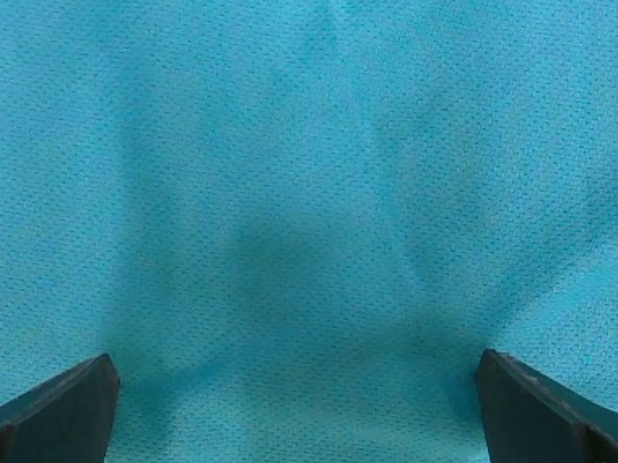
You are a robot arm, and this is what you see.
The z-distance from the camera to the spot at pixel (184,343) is fifteen centimetres.
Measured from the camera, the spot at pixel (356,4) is fifteen centimetres away.
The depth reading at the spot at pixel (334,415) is fifteen centimetres.
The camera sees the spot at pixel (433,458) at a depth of fifteen centimetres.
